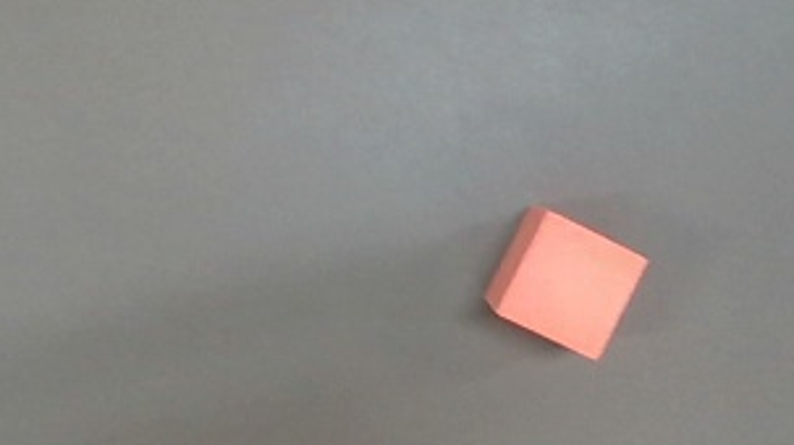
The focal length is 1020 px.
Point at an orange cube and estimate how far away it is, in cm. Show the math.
Pixel: (562, 284)
Opposite edges: (507, 254), (622, 311)
Size in the image = sqrt((622 - 507)**2 + (311 - 254)**2) = 128 px
Real size ~ 6.8 cm
Depth = focal length * real size / size in the image = 1020 * 6.8 / 128 = 54.2 cm
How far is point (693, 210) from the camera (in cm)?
59.1
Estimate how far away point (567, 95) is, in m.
0.589
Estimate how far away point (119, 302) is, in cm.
60.6
